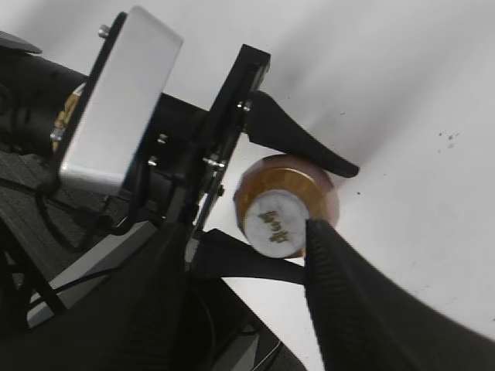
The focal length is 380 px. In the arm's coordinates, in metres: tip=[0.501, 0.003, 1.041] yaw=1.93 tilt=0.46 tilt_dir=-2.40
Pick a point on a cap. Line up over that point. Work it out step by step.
Cap: pixel (276, 225)
Where the gripper would land: (264, 226)
Offset right in the picture: about 0.005 m
Offset up in the picture: about 0.000 m
Picture right, in the arm's axes = (cos(yaw), sin(yaw)) = (cos(1.93), sin(1.93)) = (-0.352, 0.936)
Picture up, in the arm's axes = (-sin(yaw), cos(yaw)) = (-0.936, -0.352)
Move = offset right * picture right + offset up * picture up = 0.005 * (-0.352, 0.936) + 0.000 * (-0.936, -0.352) = (-0.002, 0.005) m
Target = tip + move = (0.501, 0.003) + (-0.002, 0.005) = (0.499, 0.008) m
Length of the move = sqrt((-0.002)^2 + 0.005^2) = 0.005 m
Lined up already (within 0.02 m)? 0.005 < 0.02, so yes
